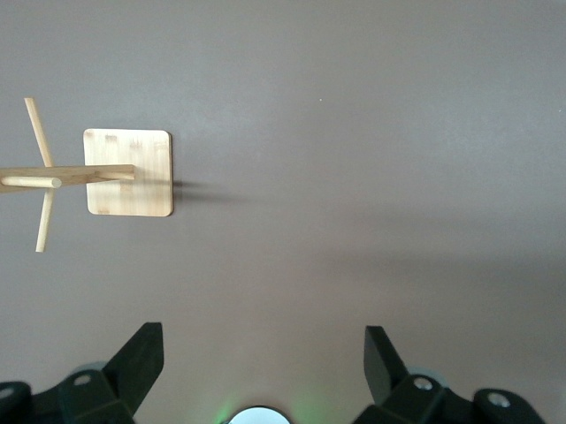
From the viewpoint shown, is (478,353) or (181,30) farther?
(478,353)

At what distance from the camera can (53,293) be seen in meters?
0.685

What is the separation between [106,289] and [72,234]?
126 mm

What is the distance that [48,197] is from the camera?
42.1 cm

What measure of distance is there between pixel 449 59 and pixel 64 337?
921mm

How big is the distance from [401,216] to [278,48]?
1.251ft

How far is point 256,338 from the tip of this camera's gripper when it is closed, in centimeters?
56.3

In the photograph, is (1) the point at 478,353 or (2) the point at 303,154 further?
(1) the point at 478,353

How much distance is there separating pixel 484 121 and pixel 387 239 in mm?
277

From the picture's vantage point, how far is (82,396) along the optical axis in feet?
0.324

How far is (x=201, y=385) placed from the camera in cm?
71.3

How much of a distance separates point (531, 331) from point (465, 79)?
51.3 cm

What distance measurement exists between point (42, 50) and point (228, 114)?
0.353 metres

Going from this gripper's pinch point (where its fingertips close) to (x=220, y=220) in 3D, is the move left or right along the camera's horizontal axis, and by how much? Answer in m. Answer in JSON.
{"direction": "left", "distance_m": 0.114}

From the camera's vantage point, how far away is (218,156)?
0.637 meters

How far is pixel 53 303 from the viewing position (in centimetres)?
68.9

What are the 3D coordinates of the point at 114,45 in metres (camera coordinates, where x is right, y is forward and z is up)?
(-0.306, 0.608, 0.305)

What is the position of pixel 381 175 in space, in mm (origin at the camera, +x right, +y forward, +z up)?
(178, 637, 75)

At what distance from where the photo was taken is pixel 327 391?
27.95 inches

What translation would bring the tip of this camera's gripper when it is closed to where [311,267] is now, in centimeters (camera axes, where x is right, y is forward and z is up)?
(6.1, 50.3, -3.8)

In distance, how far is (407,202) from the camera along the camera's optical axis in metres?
0.645

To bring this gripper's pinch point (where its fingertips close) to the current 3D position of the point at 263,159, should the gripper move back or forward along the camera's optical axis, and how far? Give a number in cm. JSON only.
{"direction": "forward", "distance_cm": 47.2}

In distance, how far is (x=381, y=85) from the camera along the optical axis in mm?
612

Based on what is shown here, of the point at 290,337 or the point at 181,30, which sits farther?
the point at 290,337

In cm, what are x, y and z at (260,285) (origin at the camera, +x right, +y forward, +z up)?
(-5.0, 67.5, -13.8)
